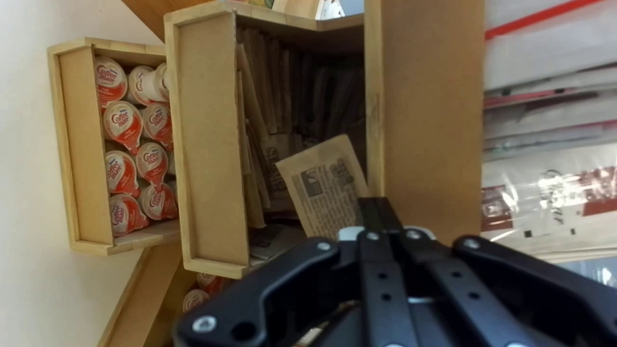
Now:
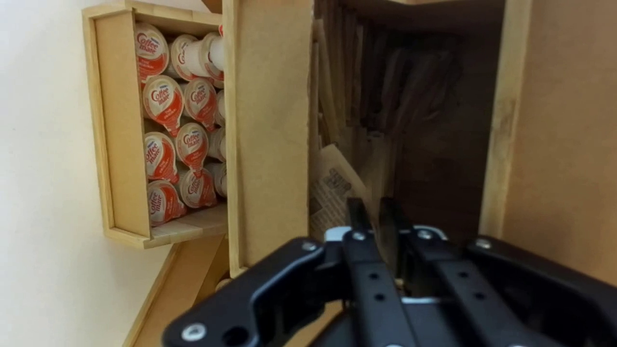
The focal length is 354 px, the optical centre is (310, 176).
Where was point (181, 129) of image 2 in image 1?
[141, 148]
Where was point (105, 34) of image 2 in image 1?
[68, 68]
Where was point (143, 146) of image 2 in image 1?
[105, 163]
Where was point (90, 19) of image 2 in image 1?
[55, 55]
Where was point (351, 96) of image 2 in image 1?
[281, 106]
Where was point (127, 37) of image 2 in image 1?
[87, 69]
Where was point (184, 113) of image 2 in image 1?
[143, 134]
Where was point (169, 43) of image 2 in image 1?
[128, 73]
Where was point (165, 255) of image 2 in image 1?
[132, 267]
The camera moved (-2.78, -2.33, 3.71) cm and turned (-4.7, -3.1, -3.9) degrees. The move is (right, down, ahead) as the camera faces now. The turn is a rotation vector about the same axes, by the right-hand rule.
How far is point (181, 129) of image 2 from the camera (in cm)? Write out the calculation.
Same point in image 1: (141, 148)
Lens distortion: small
With the camera's turn undone = (141, 148) rotated by (4.7, 3.1, 3.9) degrees = (165, 109)
Shift in y = 109 - 129 = -20 px
Pixels from centre = 109 - 176 = -67 px
Depth = (focal length · move down - pixels from centre · move ahead) / shift = (354 · (-2.33) - (-67) · 3.71) / (-20) = (-824.82 - (-248.57)) / (-20) = -576.25 / (-20) = 28.8 cm
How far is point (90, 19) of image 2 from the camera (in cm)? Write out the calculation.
Same point in image 1: (55, 55)
Lens distortion: small
With the camera's turn undone = (55, 55) rotated by (4.7, 3.1, 3.9) degrees = (85, 10)
Shift in y = 10 - 19 = -9 px, too small to triangulate
Depth by eye ≈ 24.1 cm
